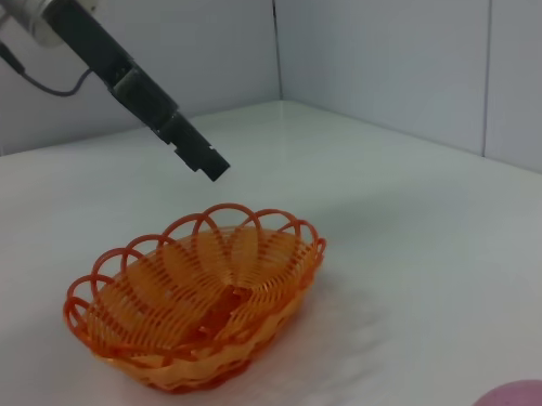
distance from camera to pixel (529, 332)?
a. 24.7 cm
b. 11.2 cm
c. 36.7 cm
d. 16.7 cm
c. 36.7 cm
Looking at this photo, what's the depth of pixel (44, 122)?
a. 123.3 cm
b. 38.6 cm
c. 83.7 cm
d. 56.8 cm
c. 83.7 cm
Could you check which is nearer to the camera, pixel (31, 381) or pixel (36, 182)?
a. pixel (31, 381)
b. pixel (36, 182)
a. pixel (31, 381)
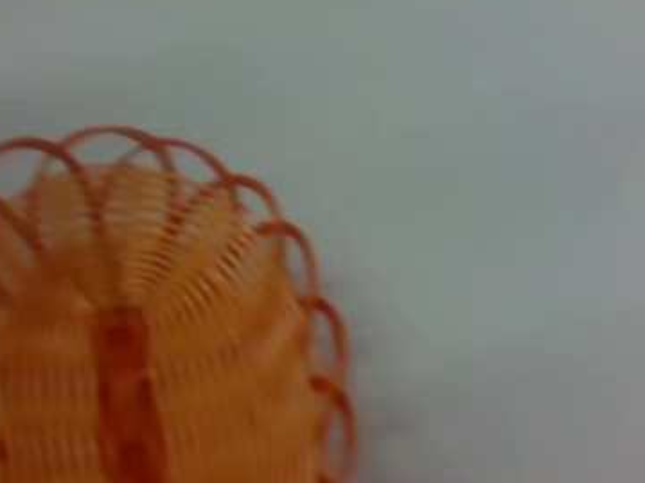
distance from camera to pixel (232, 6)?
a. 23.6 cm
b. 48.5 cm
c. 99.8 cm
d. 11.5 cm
b. 48.5 cm
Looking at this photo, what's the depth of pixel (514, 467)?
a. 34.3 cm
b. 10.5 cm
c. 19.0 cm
a. 34.3 cm
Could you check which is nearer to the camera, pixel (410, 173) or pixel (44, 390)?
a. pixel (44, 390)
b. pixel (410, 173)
a. pixel (44, 390)
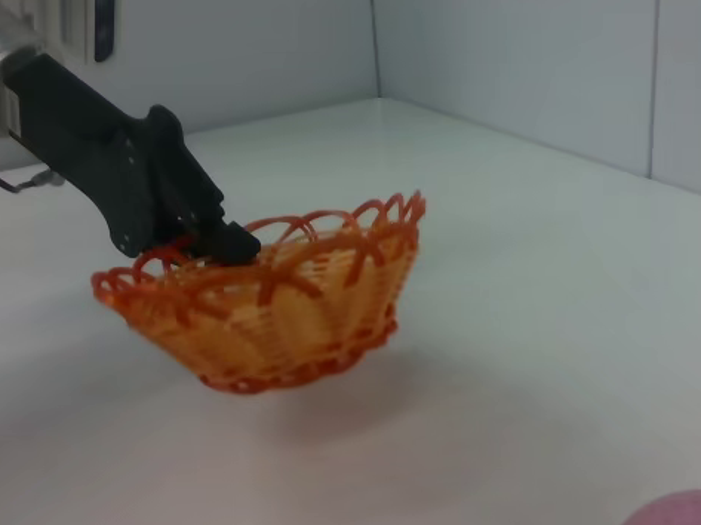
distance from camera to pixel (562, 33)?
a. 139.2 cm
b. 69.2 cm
b. 69.2 cm
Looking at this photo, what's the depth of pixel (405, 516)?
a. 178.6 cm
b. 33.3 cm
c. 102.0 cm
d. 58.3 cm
b. 33.3 cm
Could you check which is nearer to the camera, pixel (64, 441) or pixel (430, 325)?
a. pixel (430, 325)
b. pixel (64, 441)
b. pixel (64, 441)
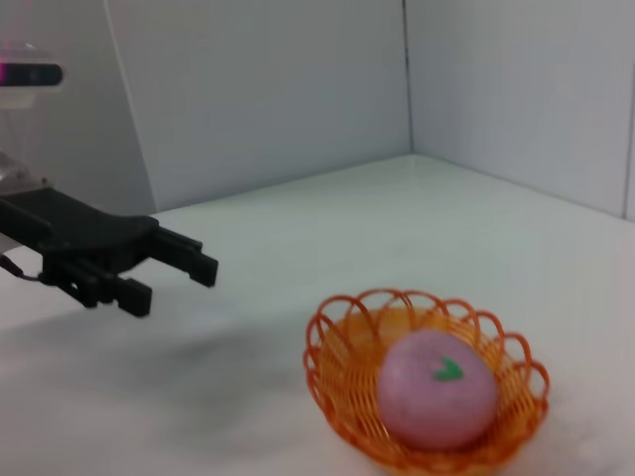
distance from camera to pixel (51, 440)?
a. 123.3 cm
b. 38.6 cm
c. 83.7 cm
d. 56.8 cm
b. 38.6 cm
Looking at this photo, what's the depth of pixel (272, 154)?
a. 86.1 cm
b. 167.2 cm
a. 86.1 cm
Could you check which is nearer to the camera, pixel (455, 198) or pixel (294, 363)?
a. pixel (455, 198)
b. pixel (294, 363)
b. pixel (294, 363)
